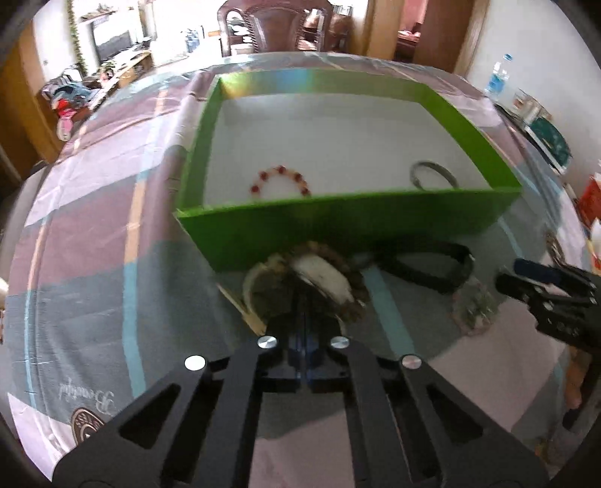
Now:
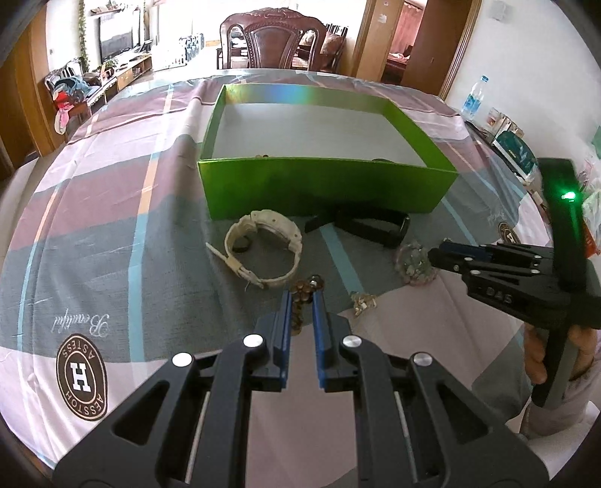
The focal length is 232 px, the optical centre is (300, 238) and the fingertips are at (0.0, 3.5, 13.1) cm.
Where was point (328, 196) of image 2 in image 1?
[370, 231]
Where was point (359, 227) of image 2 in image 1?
[413, 273]
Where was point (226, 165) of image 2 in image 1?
[217, 217]
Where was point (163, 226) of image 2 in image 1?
[154, 286]
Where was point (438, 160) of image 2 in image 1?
[501, 172]
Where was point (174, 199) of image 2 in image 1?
[164, 245]
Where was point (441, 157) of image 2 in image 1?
[502, 165]
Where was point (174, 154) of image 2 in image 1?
[162, 176]
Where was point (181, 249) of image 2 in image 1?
[180, 323]
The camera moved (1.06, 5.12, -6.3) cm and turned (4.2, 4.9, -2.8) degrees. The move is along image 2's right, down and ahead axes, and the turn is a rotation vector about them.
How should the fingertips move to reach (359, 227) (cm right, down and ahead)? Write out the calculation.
Match in image 1: (413, 273)
Lens distortion: small
Without the rotation = (413, 273) rotated by (-4.2, -4.9, 2.8) degrees = (389, 294)
Parallax in y = 294 − 227 = 67 px
Pixels from centre = 294 − 238 = 56 px
Depth = (focal length × move down − pixels from centre × move ahead) ÷ parallax = (232 × 5.12 − 56 × (-6.3)) ÷ 67 = (1187.84 − (-352.8)) ÷ 67 = 1540.64 ÷ 67 = 23.0 cm
Right of the camera = (x − centre x) × depth ÷ focal length = (359 − 300) × 23.0 ÷ 232 = 5.8 cm
Down from the camera = (y − centre y) × depth ÷ focal length = (227 − 238) × 23.0 ÷ 232 = -1.1 cm
Offset = (right, down, depth) − fingertips = (5.8, -1.1, 23.0) − (0.0, 3.5, 13.1) = (5.8, -4.6, 9.9) cm
Would closing now pinch that exact spot? no
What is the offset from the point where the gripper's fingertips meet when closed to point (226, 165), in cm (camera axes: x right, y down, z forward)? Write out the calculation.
Match in image 1: (217, 217)
Lens distortion: too large to triangulate
Depth by eye ≈ 16.7 cm
Right of the camera ≈ -5.8 cm
Down from the camera ≈ -5.7 cm
Offset = (right, down, depth) − fingertips = (-5.8, -5.7, 16.7) − (0.0, 3.5, 13.1) = (-5.8, -9.2, 3.6) cm
Would closing now pinch that exact spot? no
